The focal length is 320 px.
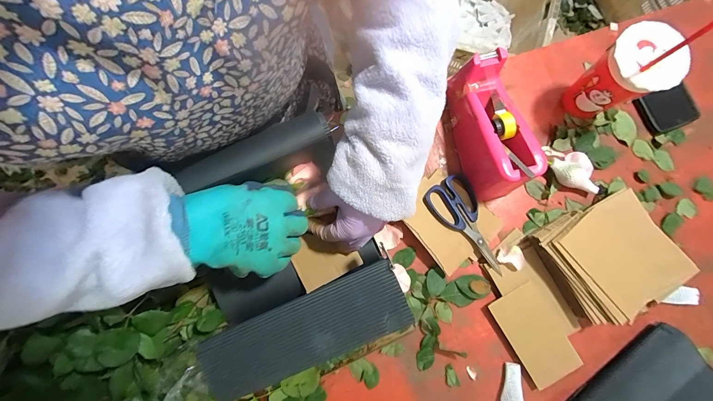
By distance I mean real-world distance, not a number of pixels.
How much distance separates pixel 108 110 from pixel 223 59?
8.2 cm

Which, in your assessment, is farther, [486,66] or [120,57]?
[486,66]

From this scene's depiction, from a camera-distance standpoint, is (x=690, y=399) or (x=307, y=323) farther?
(x=690, y=399)

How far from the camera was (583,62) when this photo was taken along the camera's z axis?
0.550 metres

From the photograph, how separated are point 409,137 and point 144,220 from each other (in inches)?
9.47

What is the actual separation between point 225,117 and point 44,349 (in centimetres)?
30.9

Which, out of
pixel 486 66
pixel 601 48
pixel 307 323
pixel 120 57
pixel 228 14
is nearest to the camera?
pixel 120 57

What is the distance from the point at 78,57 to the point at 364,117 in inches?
8.07

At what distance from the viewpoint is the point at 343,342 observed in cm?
30.6

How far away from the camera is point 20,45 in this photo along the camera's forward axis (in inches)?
6.26

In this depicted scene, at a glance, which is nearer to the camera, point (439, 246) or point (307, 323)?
point (307, 323)

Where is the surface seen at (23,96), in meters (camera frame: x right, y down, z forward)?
(-0.182, -0.057, 0.173)

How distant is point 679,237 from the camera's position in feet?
1.637

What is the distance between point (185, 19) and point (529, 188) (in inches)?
20.16

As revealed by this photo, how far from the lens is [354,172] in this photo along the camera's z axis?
12.24 inches

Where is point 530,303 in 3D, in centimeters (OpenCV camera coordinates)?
(26.1, 15.4, 47.6)

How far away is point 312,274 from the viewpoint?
0.402 m

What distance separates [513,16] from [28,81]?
151.2cm

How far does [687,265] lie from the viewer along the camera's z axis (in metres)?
0.475

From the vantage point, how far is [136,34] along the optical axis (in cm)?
17.6

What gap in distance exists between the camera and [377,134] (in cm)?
29.7

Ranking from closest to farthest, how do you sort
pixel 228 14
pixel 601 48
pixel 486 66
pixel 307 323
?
pixel 228 14 → pixel 307 323 → pixel 486 66 → pixel 601 48

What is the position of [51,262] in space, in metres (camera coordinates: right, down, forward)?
(-0.230, 0.047, 0.238)
